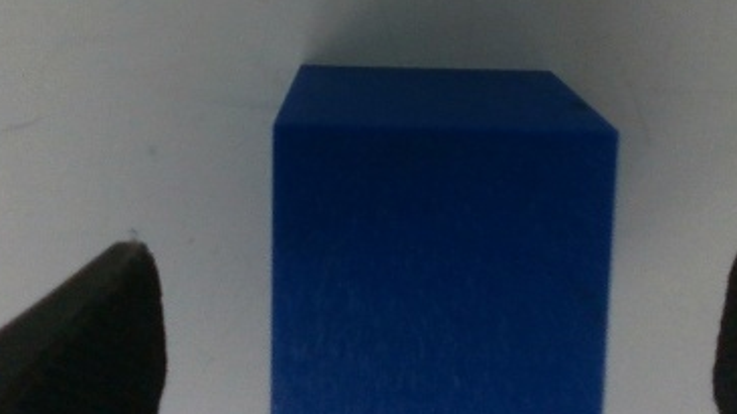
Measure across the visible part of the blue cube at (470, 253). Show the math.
True span ≈ 5.3 cm
Edge pixels: (273, 253), (608, 253)
Span in pixels = 608 − 273 = 335 px
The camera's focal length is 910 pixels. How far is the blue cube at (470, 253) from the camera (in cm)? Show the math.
Distance = focal length × true span / span in pixels = 910 × 5.3 / 335 = 14.4 cm
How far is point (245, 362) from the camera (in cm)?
19.2
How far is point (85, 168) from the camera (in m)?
0.182
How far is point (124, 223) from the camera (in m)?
0.184
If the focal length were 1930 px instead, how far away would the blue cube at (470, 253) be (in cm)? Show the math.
Distance = focal length × true span / span in pixels = 1930 × 5.3 / 335 = 30.5 cm
